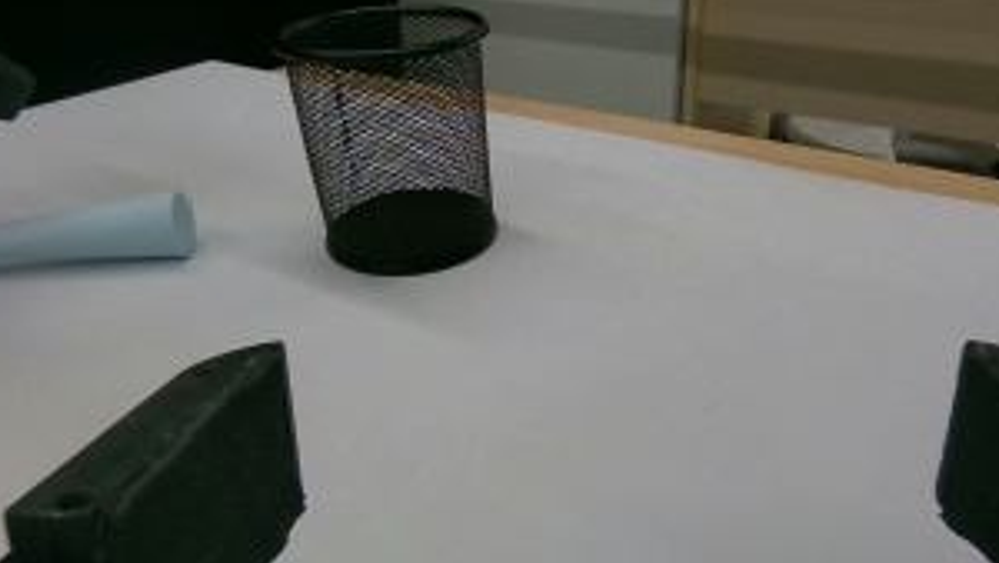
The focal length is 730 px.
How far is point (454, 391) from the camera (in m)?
0.254
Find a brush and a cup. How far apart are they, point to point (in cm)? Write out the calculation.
Brush: at (18, 234), depth ≈ 32.9 cm
Cup: at (394, 141), depth ≈ 29.1 cm
Offset across the image ≈ 18.4 cm
Depth offset = 32.9 - 29.1 = 3.8 cm
Distance = √(offset across the image² + depth offset²) = √(18.4² + 3.8²) = 18.8 cm
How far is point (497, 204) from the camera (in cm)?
38.6
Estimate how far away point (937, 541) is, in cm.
19.3
